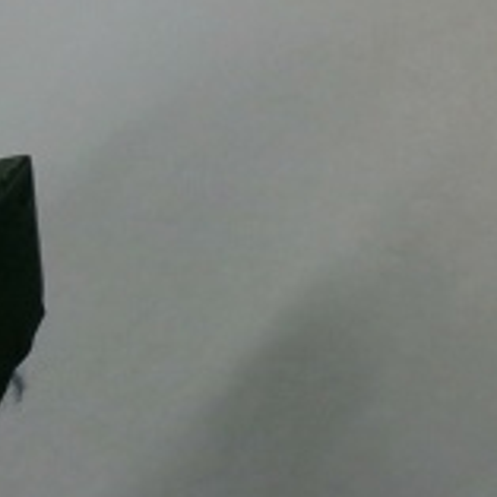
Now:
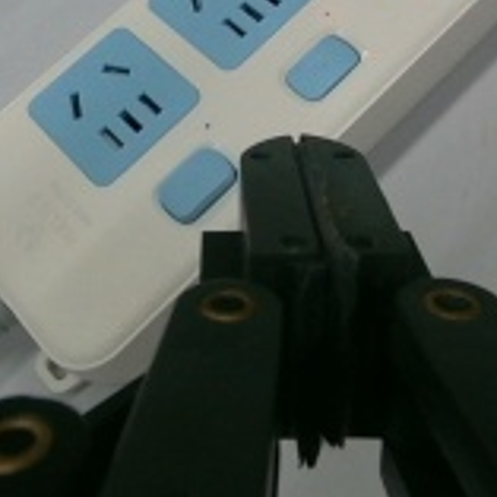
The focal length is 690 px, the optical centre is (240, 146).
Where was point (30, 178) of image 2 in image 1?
out of view
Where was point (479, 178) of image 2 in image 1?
out of view
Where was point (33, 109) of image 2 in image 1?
out of view
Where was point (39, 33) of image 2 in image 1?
out of view
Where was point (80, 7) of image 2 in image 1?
out of view
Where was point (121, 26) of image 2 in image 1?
out of view
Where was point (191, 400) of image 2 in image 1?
on the gripper
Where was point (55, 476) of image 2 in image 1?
on the gripper
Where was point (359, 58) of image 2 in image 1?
out of view
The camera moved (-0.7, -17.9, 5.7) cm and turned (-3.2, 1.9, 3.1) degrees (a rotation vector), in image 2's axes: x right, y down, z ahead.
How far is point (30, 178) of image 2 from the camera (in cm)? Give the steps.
Match in image 1: out of view, so can't triangulate
Depth ≈ 16.9 cm
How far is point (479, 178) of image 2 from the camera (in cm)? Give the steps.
Match in image 1: out of view, so can't triangulate
Depth ≈ 18.2 cm
